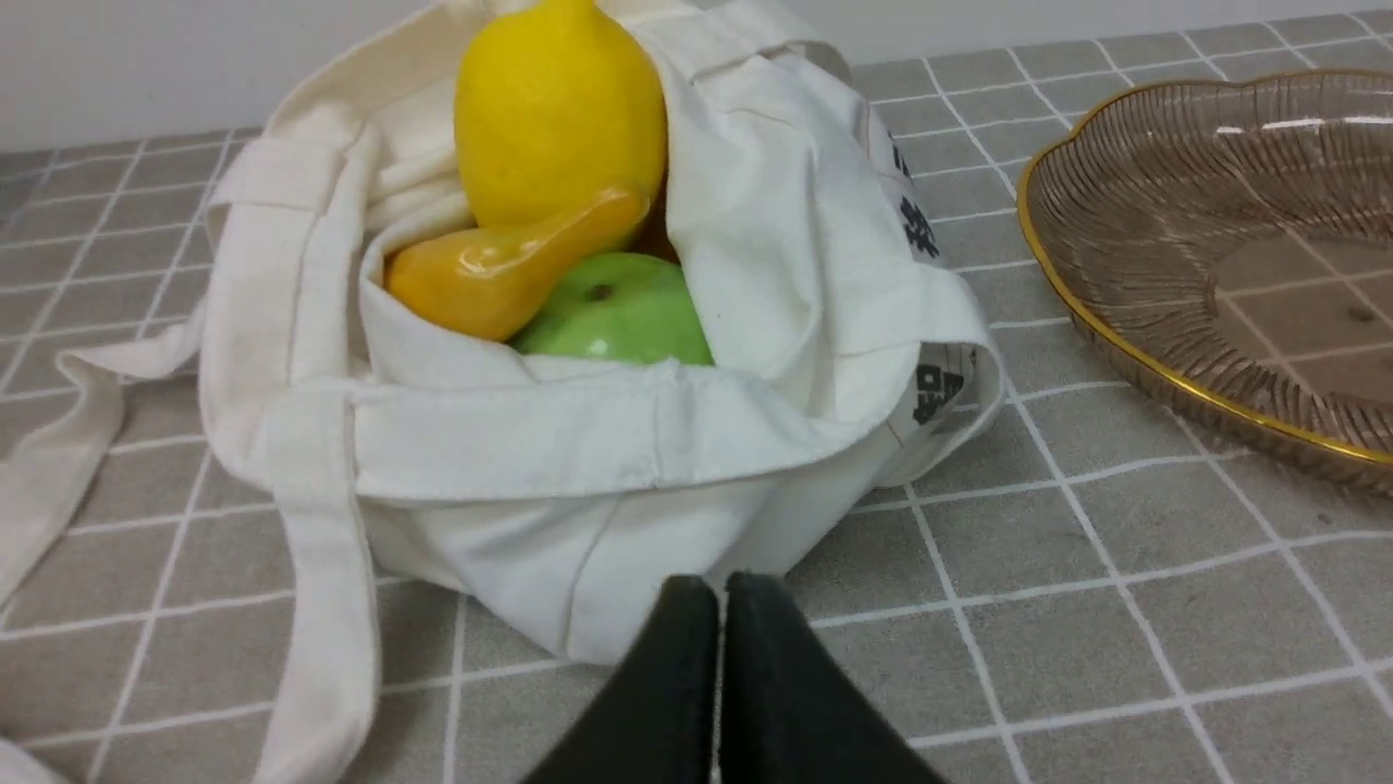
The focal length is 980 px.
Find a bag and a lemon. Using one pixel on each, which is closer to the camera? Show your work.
Bag: at (544, 480), depth ≈ 22.6 cm
Lemon: at (558, 88), depth ≈ 26.0 cm
Compare the depths: 22.6 < 26.0
Answer: bag
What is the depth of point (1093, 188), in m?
0.408
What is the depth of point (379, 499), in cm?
23.5
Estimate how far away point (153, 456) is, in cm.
34.8
